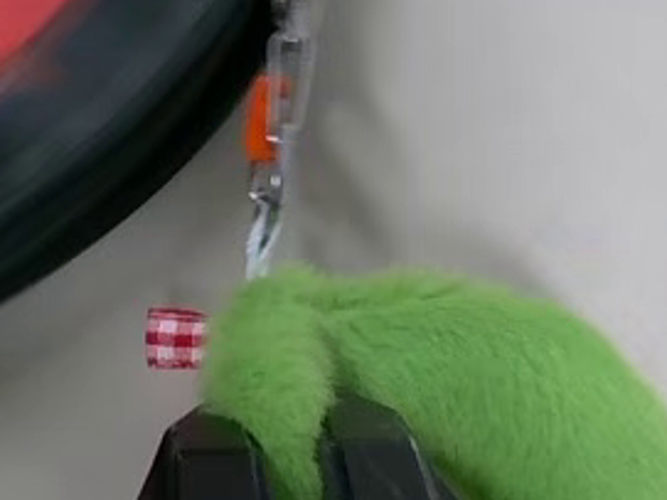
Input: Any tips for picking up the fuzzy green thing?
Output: Grip it gently but firmly since it looks soft, and watch that the attached links don't snag.
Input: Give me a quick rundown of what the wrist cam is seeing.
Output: A fuzzy bright green item is at the bottom, right by the dark gripper fingers, with a small red and white checked tab sticking out beside it. Clear plastic links with an orange piece run up from it, and a dark rounded object with some red on it fills the upper left. The background is a plain light grey surface.
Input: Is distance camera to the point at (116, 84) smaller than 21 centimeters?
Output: yes
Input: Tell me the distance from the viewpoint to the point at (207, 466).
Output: 7.4 centimeters
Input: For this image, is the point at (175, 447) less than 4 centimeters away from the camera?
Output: no
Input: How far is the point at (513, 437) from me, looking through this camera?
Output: 9.6 centimeters
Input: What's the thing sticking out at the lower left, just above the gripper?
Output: A red and white checked fabric tab
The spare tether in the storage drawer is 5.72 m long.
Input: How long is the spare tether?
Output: The spare tether is 5.72 m long.
